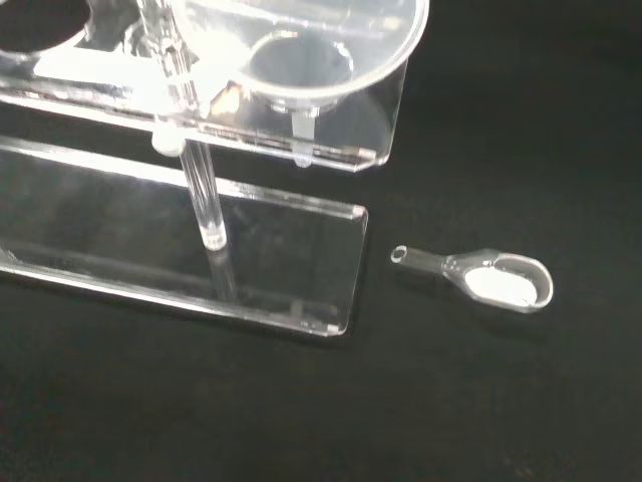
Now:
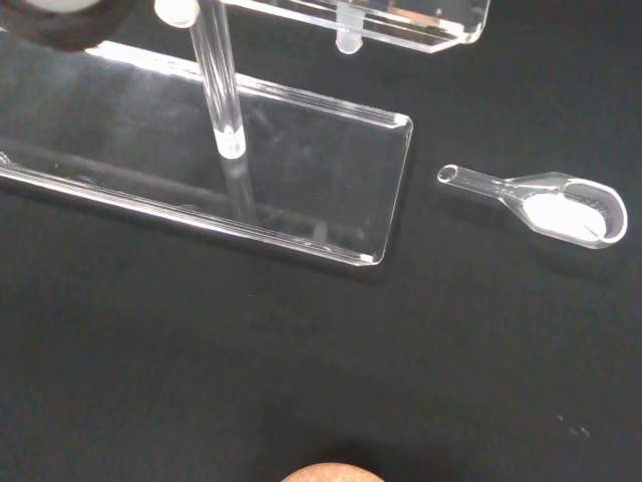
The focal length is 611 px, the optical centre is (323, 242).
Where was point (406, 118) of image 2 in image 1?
[363, 210]
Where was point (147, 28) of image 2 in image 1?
[142, 144]
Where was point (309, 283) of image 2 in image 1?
[284, 353]
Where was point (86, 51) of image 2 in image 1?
[89, 166]
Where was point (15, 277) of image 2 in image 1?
[28, 361]
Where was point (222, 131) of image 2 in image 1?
[206, 227]
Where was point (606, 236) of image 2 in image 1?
[536, 302]
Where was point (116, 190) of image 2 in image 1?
[114, 280]
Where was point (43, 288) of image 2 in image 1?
[52, 369]
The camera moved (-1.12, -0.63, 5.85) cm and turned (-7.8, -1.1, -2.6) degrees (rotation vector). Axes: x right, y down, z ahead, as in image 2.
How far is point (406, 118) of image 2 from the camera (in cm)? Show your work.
In image 1: (363, 210)
Lens distortion: small
With the camera's turn undone = (363, 210) rotated by (7.8, 1.1, 2.6) degrees = (379, 128)
Shift in x = 379 − 406 = -27 px
Pixels from centre = 379 − 323 = 56 px
Depth = (focal length × move right − pixels from centre × move ahead) / shift = (611 × (-1.12) − 56 × 5.85) / (-27) = (-684.32 − 327.6) / (-27) = -1011.92 / (-27) = 37.5 cm
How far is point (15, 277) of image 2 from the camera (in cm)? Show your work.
In image 1: (28, 361)
Lens distortion: small
With the camera's turn undone = (28, 361) rotated by (7.8, 1.1, 2.6) degrees = (44, 263)
Shift in x = 44 − 15 = 29 px
Pixels from centre = 44 − 323 = -279 px
Depth = (focal length × move right − pixels from centre × move ahead) / shift = (611 × (-1.12) − (-279) × 5.85) / 29 = (-684.32 − (-1632.15)) / 29 = 947.83 / 29 = 32.7 cm
